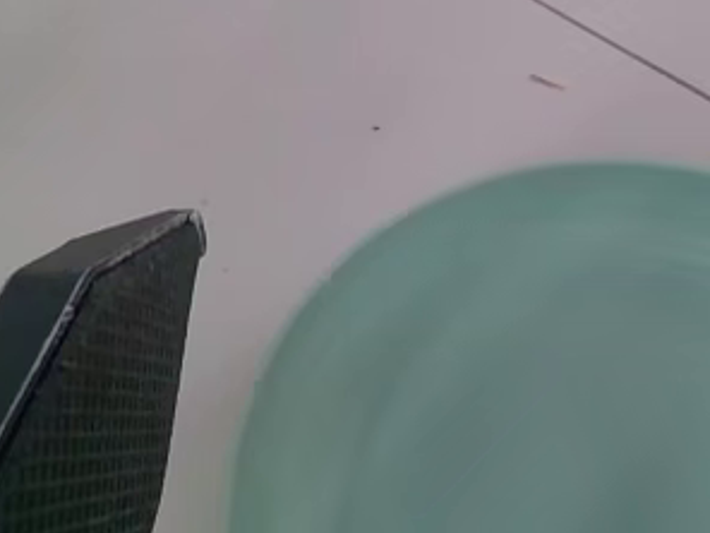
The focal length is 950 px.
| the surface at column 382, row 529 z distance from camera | 21 cm |
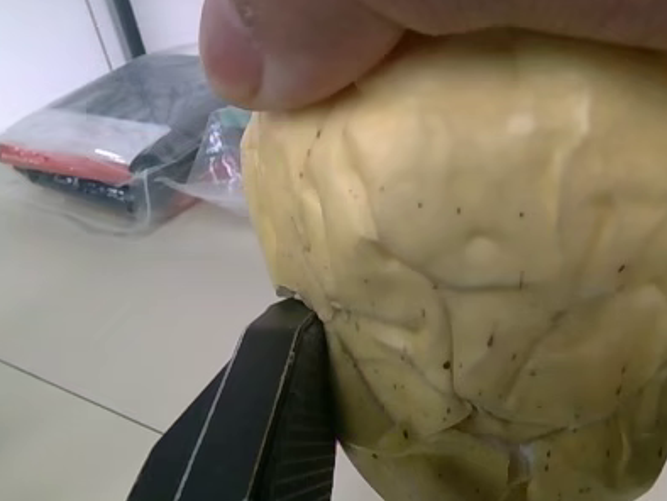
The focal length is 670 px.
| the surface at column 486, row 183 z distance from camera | 6 cm |
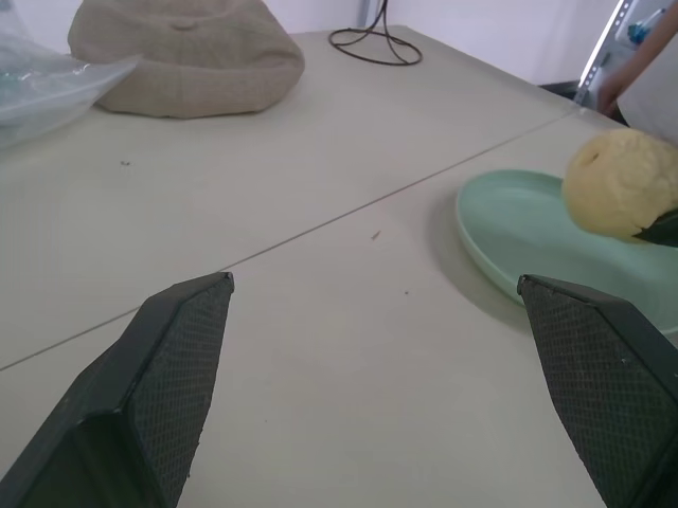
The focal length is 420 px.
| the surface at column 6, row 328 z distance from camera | 22 cm |
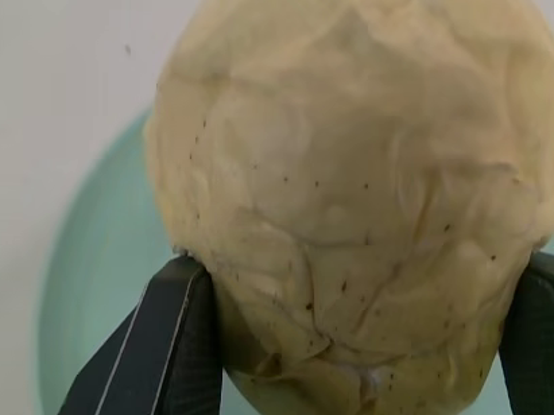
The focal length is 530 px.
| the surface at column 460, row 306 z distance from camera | 7 cm |
